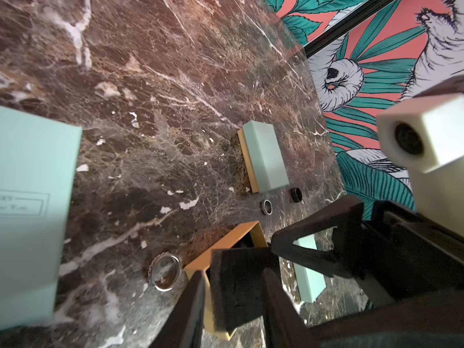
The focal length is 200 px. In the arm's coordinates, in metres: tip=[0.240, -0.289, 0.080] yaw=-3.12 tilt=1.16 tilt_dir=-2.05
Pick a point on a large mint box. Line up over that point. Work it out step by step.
Large mint box: at (19, 149)
Going straight down, the gripper lands at: (160, 277)
Gap right in the image ≈ -0.089 m
Gap up in the image ≈ 0.046 m
Image right, in the arm's axes = (cos(yaw), sin(yaw)) = (cos(-3.12), sin(-3.12)) = (-1.000, -0.022)
Image up, in the arm's axes = (-sin(yaw), cos(yaw)) = (0.022, -1.000)
Move = gap right × image right + gap up × image up = -0.089 × (-1.000, -0.022) + 0.046 × (0.022, -1.000) = (0.090, -0.044) m
Goal = tip + move = (0.240, -0.289) + (0.090, -0.044) = (0.330, -0.333) m
Length of the move = √(0.090² + (-0.044)²) = 0.100 m
Lined up to begin with (within 0.02 m)? 0.100 ≥ 0.02, so no
